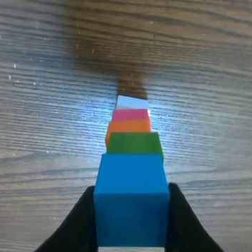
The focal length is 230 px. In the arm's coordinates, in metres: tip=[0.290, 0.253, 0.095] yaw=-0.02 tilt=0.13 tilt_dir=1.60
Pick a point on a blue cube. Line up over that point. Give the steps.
Blue cube: pixel (132, 190)
Where the gripper would land: (126, 200)
Offset right in the picture ≈ 0.003 m
Offset up in the picture ≈ 0.016 m
Picture right, in the arm's axes = (cos(yaw), sin(yaw)) = (cos(-0.02), sin(-0.02)) = (1.000, -0.020)
Picture up, in the arm's axes = (-sin(yaw), cos(yaw)) = (0.020, 1.000)
Move = offset right · picture right + offset up · picture up = 0.003 · (1.000, -0.020) + 0.016 · (0.020, 1.000) = (0.003, 0.016) m
Target = tip + move = (0.290, 0.253) + (0.003, 0.016) = (0.293, 0.269) m
Length of the move = √(0.003² + 0.016²) = 0.016 m
Lined up already (within 0.02 m)? 0.016 < 0.02, so yes
